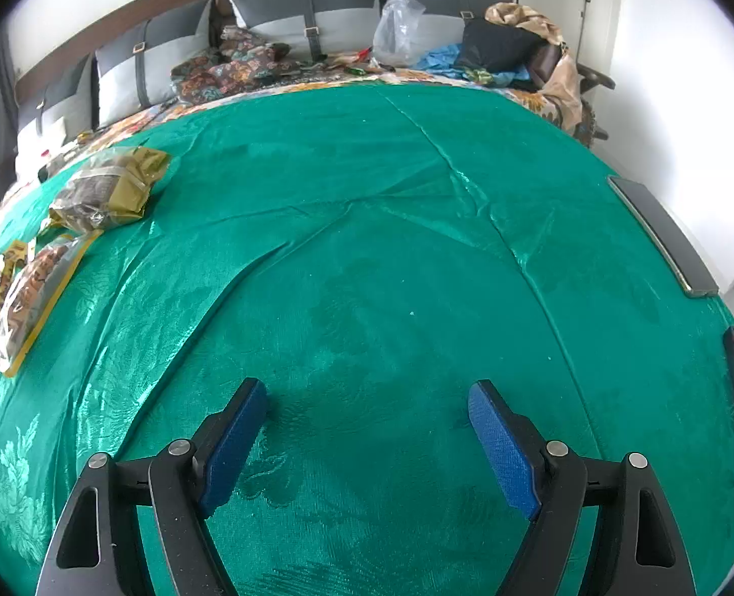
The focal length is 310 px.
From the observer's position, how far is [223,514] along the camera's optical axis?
86 millimetres

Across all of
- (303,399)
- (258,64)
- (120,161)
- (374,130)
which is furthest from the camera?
(258,64)

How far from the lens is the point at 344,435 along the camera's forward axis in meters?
0.109

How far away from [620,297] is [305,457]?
19.6 cm

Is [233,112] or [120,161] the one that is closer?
[120,161]

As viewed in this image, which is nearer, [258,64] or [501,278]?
[501,278]

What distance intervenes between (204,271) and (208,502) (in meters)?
0.134

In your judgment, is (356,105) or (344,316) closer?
(344,316)

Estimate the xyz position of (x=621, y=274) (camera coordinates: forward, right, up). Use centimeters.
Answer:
(16.0, 17.4, 1.7)

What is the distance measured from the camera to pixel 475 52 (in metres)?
0.782

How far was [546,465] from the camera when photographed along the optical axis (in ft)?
0.204

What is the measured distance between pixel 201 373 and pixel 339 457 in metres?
0.071

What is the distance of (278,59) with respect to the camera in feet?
2.318

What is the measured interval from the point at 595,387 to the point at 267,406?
14.8cm

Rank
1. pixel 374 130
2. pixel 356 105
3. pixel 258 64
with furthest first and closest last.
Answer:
pixel 258 64 → pixel 356 105 → pixel 374 130

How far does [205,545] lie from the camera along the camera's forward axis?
39 mm

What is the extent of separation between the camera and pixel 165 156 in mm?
206

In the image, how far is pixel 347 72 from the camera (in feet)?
2.536

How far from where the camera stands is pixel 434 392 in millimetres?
119

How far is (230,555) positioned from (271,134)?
0.340m

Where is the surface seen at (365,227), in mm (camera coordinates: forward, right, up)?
(181, -1, 42)

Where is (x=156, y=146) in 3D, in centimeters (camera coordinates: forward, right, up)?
(30.8, -27.8, 20.3)

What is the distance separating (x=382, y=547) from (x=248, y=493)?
5.2cm
